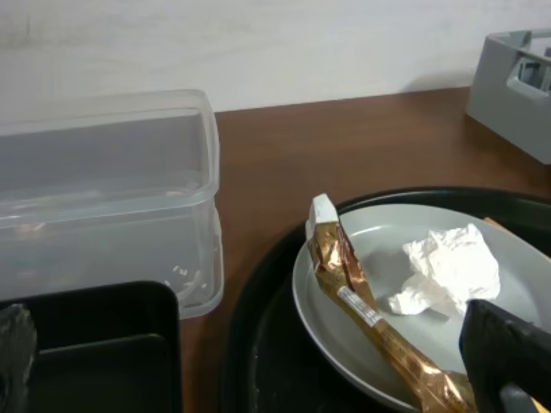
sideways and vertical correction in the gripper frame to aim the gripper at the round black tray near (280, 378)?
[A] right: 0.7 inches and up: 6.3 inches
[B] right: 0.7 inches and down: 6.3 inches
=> [B] right: 0.7 inches and down: 6.3 inches
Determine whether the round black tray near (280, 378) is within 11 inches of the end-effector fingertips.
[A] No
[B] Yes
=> [B] Yes
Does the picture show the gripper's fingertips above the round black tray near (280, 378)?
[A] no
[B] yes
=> [B] yes
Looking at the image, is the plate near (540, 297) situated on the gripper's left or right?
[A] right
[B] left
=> [A] right
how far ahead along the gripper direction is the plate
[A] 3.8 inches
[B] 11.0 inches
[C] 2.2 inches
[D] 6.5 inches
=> [D] 6.5 inches
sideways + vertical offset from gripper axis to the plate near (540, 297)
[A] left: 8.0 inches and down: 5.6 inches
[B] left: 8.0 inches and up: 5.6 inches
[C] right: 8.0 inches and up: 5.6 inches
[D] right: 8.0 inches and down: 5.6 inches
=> [D] right: 8.0 inches and down: 5.6 inches
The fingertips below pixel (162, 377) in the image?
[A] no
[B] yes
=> [A] no
